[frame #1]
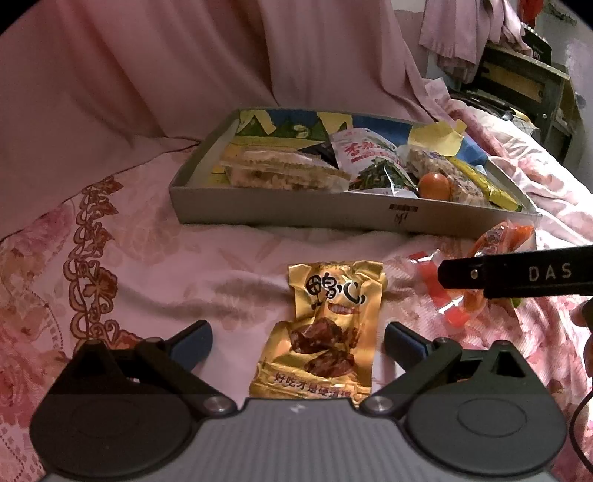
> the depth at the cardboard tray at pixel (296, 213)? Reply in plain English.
Along the camera's viewing axis, the cardboard tray at pixel (296, 213) is 0.208 metres out.
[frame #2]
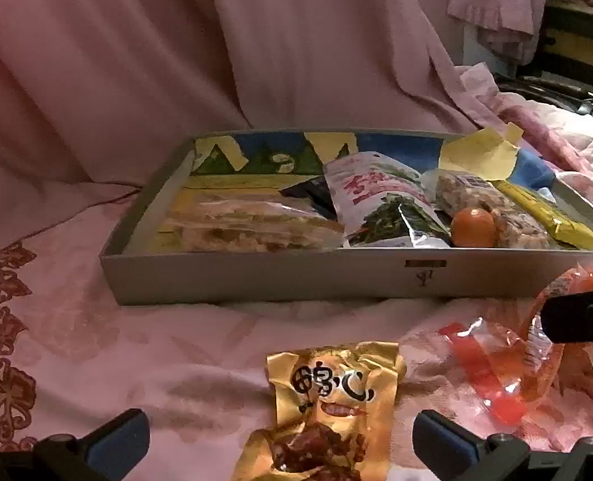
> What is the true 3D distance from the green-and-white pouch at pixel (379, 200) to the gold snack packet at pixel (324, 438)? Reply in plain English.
The segment joining the green-and-white pouch at pixel (379, 200) and the gold snack packet at pixel (324, 438) has a length of 0.180 metres.
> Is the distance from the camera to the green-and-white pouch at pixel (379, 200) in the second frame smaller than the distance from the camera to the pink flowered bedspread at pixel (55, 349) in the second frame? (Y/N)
N.
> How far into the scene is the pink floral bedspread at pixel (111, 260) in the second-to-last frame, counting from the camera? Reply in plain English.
The picture puts the pink floral bedspread at pixel (111, 260) in the second-to-last frame at a depth of 0.168 metres.
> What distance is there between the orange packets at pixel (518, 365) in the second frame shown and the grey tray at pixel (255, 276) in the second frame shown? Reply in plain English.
Straight-line distance, the orange packets at pixel (518, 365) in the second frame shown to the grey tray at pixel (255, 276) in the second frame shown: 0.148 metres.
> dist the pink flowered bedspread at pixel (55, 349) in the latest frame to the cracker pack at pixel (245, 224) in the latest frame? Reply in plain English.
The distance separating the pink flowered bedspread at pixel (55, 349) in the latest frame and the cracker pack at pixel (245, 224) in the latest frame is roughly 0.124 metres.
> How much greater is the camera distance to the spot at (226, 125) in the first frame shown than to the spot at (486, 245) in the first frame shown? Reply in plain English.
The front-to-back separation from the spot at (486, 245) in the first frame shown back to the spot at (226, 125) in the first frame shown is 0.161 metres.
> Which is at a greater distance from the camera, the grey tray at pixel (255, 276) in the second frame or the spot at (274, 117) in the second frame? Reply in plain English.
Of the grey tray at pixel (255, 276) in the second frame and the spot at (274, 117) in the second frame, the more distant from the viewpoint is the spot at (274, 117) in the second frame.
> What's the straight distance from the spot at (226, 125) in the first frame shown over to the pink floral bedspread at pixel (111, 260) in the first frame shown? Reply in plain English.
The spot at (226, 125) in the first frame shown and the pink floral bedspread at pixel (111, 260) in the first frame shown are 0.247 metres apart.
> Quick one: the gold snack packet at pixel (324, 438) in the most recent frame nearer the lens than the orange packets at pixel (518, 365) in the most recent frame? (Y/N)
Y.
